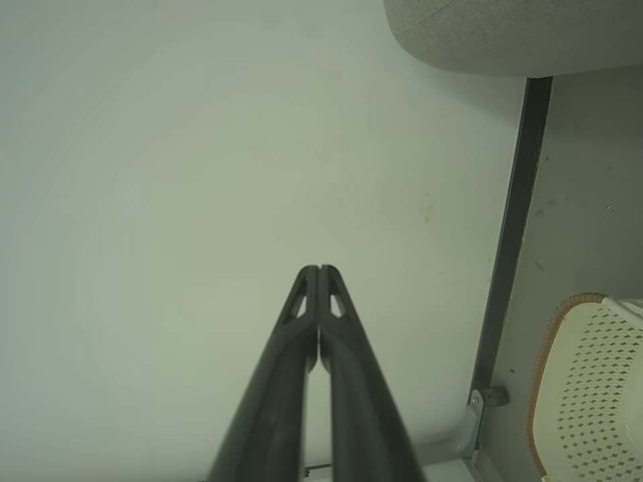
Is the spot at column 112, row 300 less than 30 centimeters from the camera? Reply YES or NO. NO.
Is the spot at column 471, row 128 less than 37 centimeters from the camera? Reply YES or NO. NO.
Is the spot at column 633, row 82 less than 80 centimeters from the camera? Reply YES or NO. YES.
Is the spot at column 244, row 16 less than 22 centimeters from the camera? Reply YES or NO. NO.
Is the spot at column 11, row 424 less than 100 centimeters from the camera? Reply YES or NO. YES.
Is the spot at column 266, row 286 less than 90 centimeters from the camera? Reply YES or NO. YES.
